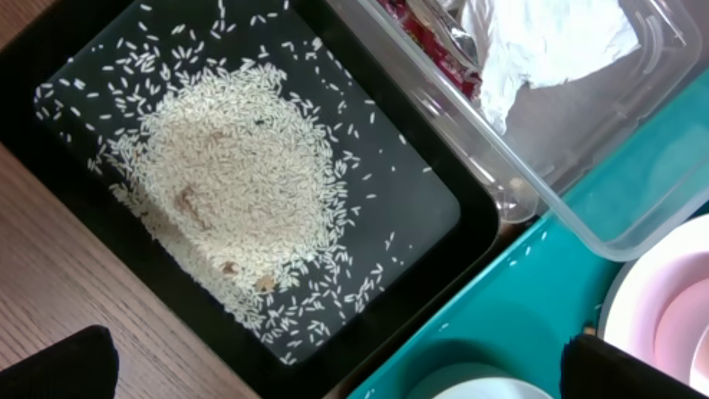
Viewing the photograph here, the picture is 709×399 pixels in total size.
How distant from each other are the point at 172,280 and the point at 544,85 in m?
0.277

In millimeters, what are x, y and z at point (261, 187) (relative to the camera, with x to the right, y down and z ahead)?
(-62, -8, 308)

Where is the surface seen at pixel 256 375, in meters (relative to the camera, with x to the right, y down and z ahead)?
(-0.065, 0.116, 0.307)

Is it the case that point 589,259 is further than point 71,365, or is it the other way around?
point 589,259

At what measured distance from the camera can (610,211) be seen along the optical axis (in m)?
0.337

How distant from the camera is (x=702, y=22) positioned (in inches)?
13.01

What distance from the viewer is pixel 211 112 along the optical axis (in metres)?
0.298

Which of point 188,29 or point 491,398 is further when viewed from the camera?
point 491,398

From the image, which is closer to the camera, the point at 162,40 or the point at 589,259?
the point at 162,40

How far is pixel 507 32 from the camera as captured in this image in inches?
11.09

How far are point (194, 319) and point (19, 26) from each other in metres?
0.214

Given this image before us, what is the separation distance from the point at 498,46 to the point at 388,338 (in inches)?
7.78

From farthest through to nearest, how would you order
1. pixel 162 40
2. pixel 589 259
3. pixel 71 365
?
pixel 589 259
pixel 162 40
pixel 71 365

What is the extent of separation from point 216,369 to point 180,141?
0.159 meters

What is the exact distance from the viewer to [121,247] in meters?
0.290

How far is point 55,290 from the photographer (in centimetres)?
30.4

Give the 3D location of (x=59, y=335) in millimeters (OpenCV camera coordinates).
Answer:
(-199, 92, 309)

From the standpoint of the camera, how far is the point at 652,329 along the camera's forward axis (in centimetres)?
34.1

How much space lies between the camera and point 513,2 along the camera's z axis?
279 millimetres

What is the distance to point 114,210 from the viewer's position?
298mm

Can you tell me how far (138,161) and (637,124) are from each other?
0.342 meters

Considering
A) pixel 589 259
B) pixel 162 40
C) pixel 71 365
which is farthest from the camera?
pixel 589 259

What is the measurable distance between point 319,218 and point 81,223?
0.157 metres
